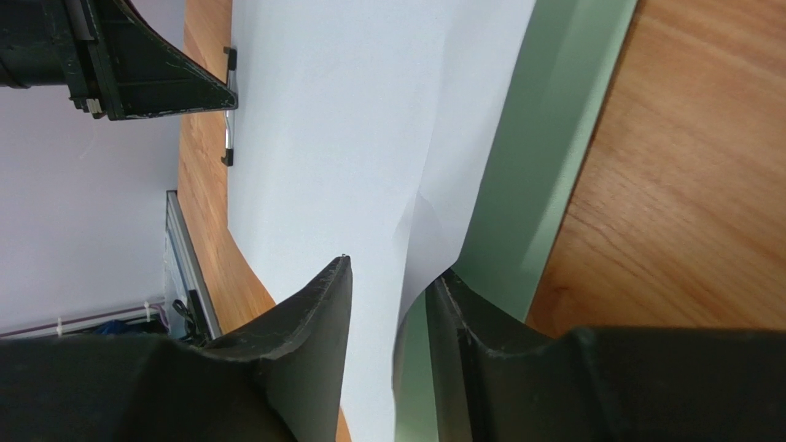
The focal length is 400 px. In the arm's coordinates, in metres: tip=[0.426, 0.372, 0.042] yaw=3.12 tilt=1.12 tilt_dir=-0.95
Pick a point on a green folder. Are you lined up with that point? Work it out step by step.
Green folder: at (577, 29)
Spot straight below the gripper: (430, 258)
Gap right in the image ≈ 0.062 m
Gap up in the image ≈ 0.071 m
Image right, in the arm's axes = (cos(yaw), sin(yaw)) = (cos(3.12), sin(3.12)) = (-1.000, 0.022)
Image up, in the arm's axes = (-sin(yaw), cos(yaw)) = (-0.022, -1.000)
Move = gap right × image right + gap up × image up = 0.062 × (-1.000, 0.022) + 0.071 × (-0.022, -1.000) = (-0.064, -0.070) m
Target = tip + move = (0.426, 0.372) + (-0.064, -0.070) = (0.362, 0.302) m
Distance to move = √((-0.064)² + (-0.070)²) = 0.095 m
Lined up (within 0.02 m)? 0.095 ≥ 0.02, so no
